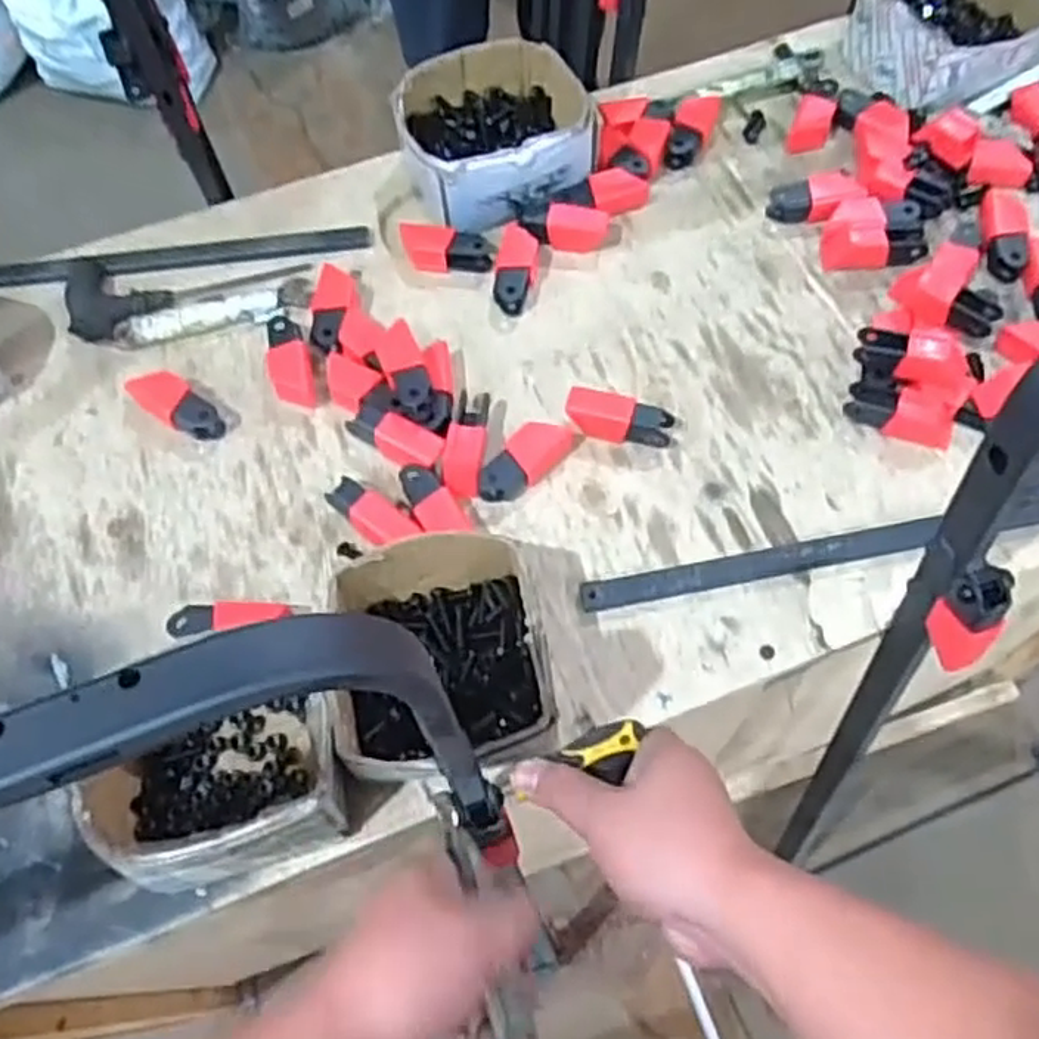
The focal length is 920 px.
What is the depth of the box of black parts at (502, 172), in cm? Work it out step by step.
Opposite edges: (412, 184), (591, 95)
True size: about 19.2 cm
Size in the image = sqrt((591 - 412)^2 + (184 - 95)^2) = 200 px
Distance from the camera = focal length * true size / size in the image = 920 * 19.2 / 200 = 88.3 cm
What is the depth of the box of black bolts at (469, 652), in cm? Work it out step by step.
Opposite edges: (427, 535), (427, 782)
True size: about 16.9 cm
Size in the image = 782 - 535 = 247 px
Distance from the camera = focal length * true size / size in the image = 920 * 16.9 / 247 = 62.9 cm
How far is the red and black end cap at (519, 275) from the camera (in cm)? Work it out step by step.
Opposite edges: (522, 227), (508, 316)
True size: about 8.0 cm
Size in the image = sqrt((522 - 508)^2 + (316 - 227)^2) = 90 px
Distance from the camera = focal length * true size / size in the image = 920 * 8.0 / 90 = 81.8 cm
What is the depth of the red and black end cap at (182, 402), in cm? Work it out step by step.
Opposite edges: (135, 376), (223, 437)
True size: about 8.9 cm
Size in the image = sqrt((223 - 135)^2 + (437 - 376)^2) = 107 px
Distance from the camera = focal length * true size / size in the image = 920 * 8.9 / 107 = 76.5 cm
